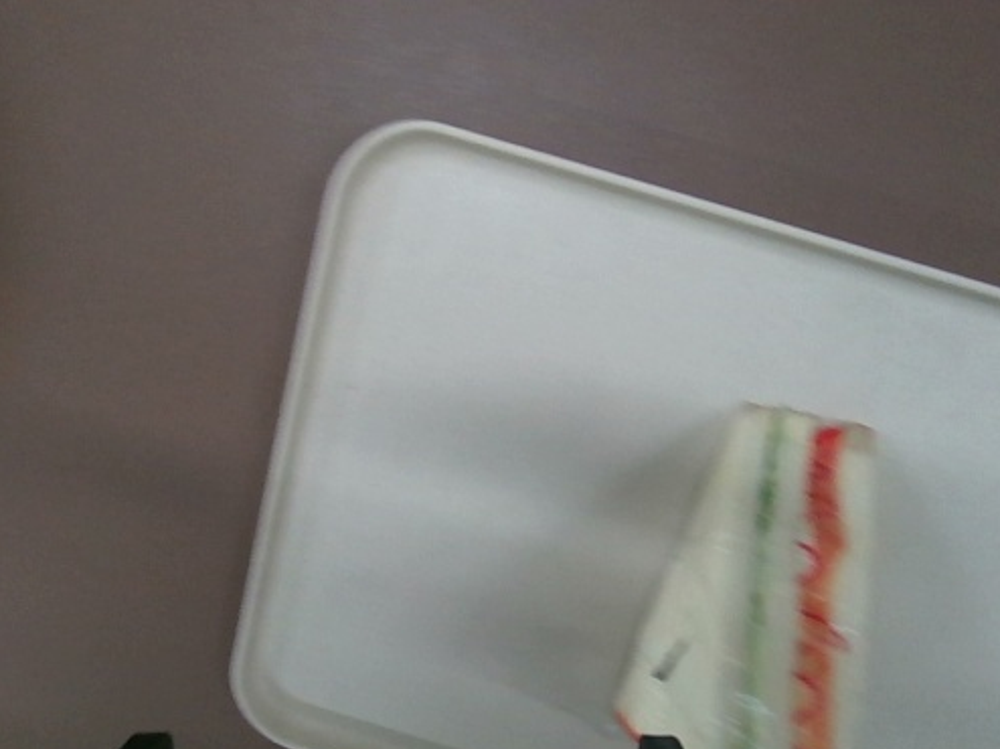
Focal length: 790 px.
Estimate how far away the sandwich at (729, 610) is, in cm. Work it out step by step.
Actual size ≈ 6.5 cm
Edge pixels: (657, 595), (861, 638)
Size in the image = sqrt((861 - 657)^2 + (638 - 595)^2) = 208 px
Depth = focal length * actual size / size in the image = 790 * 6.5 / 208 = 24.7 cm
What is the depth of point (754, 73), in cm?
26.3
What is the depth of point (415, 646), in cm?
34.1
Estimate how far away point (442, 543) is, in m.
0.33
